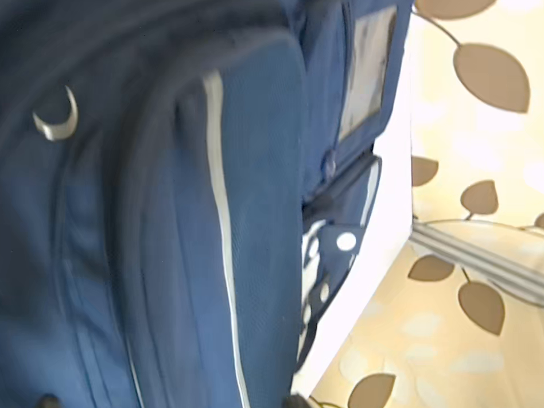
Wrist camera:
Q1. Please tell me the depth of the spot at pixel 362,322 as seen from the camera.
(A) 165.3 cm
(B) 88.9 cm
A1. B

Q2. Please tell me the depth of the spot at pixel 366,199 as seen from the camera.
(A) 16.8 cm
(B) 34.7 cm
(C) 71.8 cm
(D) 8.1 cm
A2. B

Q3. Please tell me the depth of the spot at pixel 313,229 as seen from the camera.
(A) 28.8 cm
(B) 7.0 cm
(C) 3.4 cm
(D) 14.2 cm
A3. A

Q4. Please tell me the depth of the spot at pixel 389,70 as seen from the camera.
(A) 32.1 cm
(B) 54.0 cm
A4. A

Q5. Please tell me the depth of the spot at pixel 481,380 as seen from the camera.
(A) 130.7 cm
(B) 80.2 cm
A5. B

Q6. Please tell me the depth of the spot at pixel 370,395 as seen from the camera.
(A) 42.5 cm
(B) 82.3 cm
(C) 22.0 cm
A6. B

